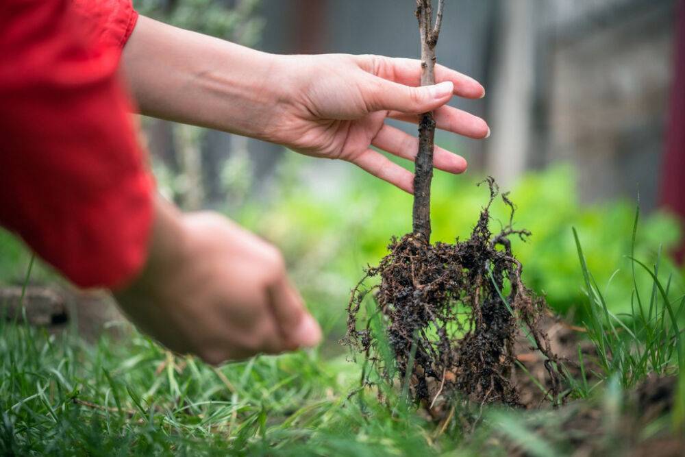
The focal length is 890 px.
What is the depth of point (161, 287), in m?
0.603
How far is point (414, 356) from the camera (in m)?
0.710
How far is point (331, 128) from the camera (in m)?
0.844
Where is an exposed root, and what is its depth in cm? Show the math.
Position in the image: (453, 316)
Edges: (357, 287), (556, 357)
Span in pixels = sqrt((556 - 357)^2 + (357 - 287)^2) = 211 px
True span ≈ 17.0 cm
Depth = focal length * true span / span in pixels = 890 * 17.0 / 211 = 71.7 cm
